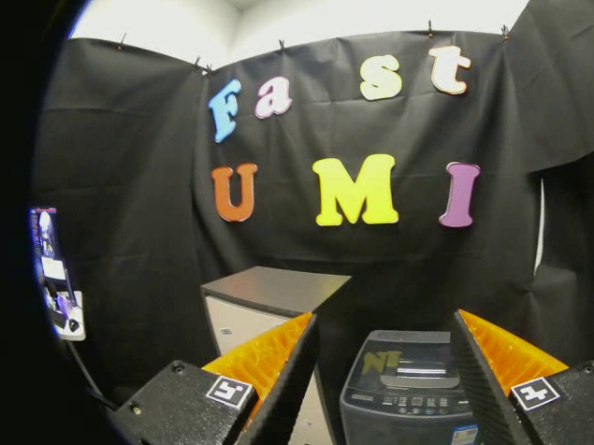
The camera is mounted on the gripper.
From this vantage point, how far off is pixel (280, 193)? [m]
1.347 meters

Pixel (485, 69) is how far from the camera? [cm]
88.3 centimeters

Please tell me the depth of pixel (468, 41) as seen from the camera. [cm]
90.1 centimeters

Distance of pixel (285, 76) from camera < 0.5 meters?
No

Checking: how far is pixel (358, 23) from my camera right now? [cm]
118.9 centimeters

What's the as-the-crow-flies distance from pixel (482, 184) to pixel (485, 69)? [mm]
565 millimeters

